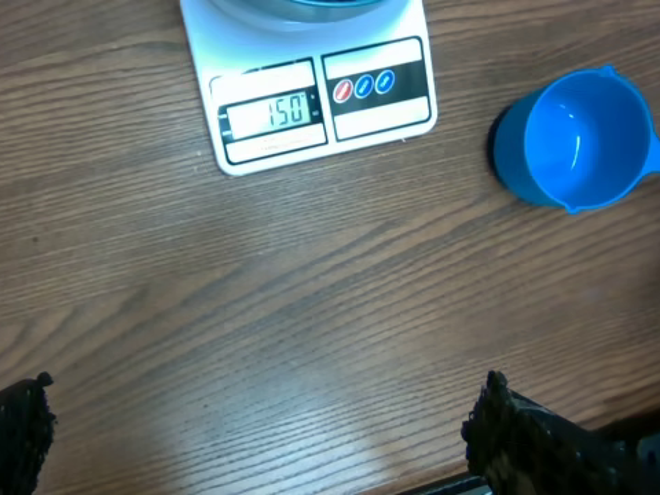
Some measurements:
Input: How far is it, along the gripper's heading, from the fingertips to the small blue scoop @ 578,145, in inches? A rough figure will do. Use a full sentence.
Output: The forward distance from the fingertips along the approach axis to the small blue scoop @ 578,145 is 10 inches.
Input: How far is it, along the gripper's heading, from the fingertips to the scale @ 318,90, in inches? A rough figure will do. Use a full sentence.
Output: The forward distance from the fingertips along the approach axis to the scale @ 318,90 is 9 inches.
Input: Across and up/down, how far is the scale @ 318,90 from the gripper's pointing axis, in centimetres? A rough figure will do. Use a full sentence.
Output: To line the gripper up with the scale @ 318,90 in its own frame, it should move 3 centimetres right and 4 centimetres up.
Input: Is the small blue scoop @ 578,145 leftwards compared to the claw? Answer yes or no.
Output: No.
